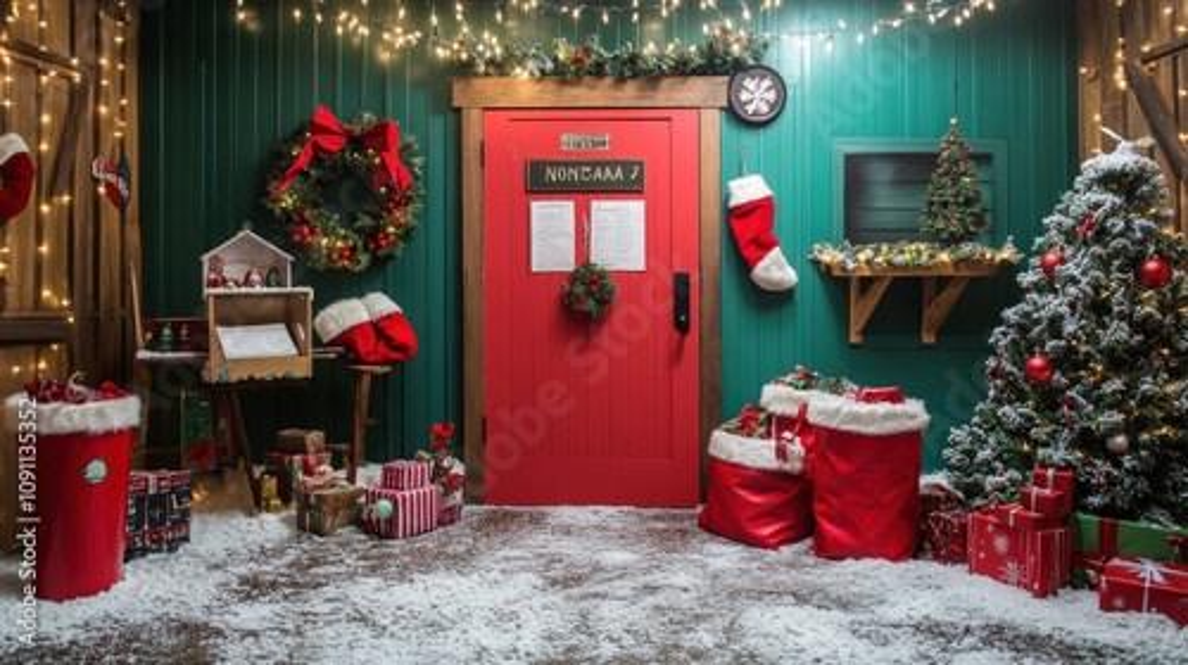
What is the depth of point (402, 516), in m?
3.979
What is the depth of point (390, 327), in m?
4.414
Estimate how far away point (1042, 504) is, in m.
3.168
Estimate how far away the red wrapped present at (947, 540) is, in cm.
354.3
